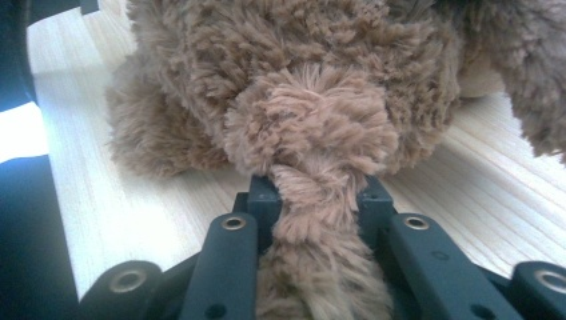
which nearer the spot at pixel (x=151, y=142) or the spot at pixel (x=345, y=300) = The spot at pixel (x=345, y=300).
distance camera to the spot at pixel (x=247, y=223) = 7 cm.
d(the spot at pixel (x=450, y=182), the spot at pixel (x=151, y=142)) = 17 cm.
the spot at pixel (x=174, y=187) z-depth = 18 cm.
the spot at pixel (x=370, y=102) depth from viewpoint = 8 cm.
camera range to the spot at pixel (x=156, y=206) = 17 cm.
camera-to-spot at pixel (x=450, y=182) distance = 17 cm.
